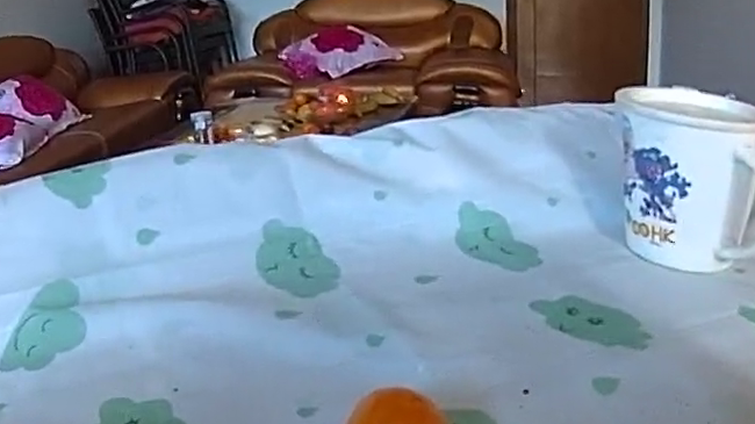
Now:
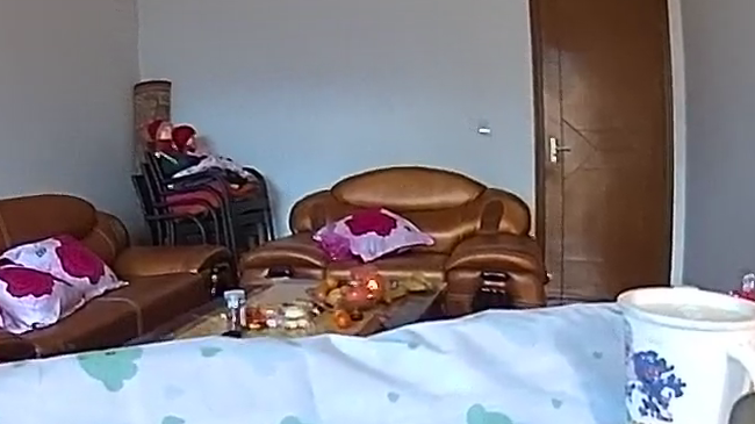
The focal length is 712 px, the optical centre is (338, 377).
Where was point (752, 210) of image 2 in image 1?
[731, 33]
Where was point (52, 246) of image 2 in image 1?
[11, 88]
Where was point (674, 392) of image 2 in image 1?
[678, 191]
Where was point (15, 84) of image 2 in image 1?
out of view
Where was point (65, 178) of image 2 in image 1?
[21, 20]
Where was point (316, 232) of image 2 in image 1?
[281, 52]
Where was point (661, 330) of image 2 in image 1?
[664, 126]
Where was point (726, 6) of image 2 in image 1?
out of view
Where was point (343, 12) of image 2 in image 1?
out of view
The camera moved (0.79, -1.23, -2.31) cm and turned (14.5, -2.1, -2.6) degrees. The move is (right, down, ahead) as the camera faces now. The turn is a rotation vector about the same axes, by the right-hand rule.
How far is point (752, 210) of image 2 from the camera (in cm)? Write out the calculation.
Same point in image 1: (731, 33)
Lens distortion: too large to triangulate
Estimated depth ~ 289.5 cm
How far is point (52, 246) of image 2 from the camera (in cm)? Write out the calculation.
Same point in image 1: (11, 88)
Lens distortion: too large to triangulate
Estimated depth ~ 293.2 cm
